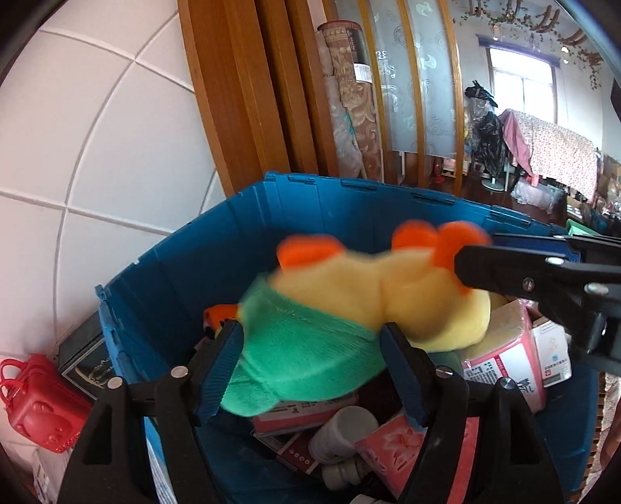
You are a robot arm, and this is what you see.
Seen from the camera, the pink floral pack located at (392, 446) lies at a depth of 112 millimetres.
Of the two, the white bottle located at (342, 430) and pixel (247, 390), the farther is the white bottle located at (342, 430).
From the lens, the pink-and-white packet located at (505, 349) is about 114 millimetres away.
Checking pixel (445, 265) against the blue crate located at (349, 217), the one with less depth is pixel (445, 265).
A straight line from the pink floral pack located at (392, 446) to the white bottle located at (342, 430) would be 56 millimetres long.
